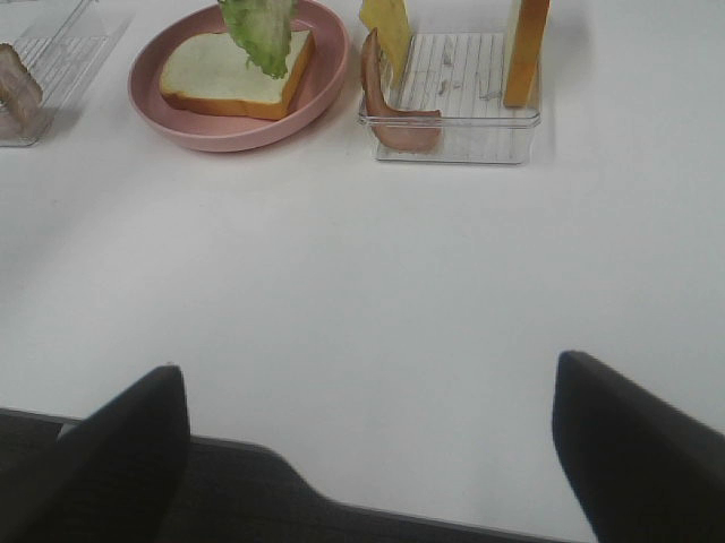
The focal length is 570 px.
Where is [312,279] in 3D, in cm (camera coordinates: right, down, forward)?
(-3.6, 2.0, 40.1)

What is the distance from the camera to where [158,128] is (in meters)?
0.472

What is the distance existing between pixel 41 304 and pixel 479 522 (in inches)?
13.23

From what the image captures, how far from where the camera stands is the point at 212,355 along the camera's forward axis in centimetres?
37.6

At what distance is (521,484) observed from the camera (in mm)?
306

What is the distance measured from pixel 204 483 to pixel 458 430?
0.490 ft

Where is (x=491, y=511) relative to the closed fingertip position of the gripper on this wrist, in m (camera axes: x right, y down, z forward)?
(0.067, 0.106, 0.180)

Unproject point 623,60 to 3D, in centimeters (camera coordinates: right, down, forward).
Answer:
(22.3, -16.4, 49.0)

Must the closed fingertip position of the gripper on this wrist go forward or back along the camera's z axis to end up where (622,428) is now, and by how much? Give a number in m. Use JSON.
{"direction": "back", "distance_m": 0.027}

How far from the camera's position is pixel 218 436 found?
1.129 feet

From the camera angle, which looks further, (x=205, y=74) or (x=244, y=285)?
(x=205, y=74)

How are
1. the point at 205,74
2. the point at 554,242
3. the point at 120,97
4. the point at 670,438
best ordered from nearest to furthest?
1. the point at 670,438
2. the point at 554,242
3. the point at 205,74
4. the point at 120,97

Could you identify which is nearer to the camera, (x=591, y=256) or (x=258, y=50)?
(x=591, y=256)

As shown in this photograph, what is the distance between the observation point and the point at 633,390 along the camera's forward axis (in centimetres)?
9.9

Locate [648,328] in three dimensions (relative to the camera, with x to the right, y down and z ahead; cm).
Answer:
(17.3, 4.7, 34.7)

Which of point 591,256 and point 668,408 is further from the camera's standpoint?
point 591,256

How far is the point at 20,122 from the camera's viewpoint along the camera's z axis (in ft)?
1.701

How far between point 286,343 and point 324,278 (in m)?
0.054

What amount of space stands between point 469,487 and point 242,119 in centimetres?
34.9

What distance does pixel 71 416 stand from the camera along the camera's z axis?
365 mm

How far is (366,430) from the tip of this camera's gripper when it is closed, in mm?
226

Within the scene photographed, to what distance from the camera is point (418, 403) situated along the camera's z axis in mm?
339

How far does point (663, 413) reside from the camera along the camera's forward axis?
3.58 inches

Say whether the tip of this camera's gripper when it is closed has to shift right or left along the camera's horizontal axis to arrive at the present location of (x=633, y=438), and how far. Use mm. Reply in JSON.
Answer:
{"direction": "right", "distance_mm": 42}

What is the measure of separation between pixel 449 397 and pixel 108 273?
0.268 meters

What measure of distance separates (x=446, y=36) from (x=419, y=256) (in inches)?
10.19

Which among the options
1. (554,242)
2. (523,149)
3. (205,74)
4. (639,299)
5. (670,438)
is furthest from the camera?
(205,74)
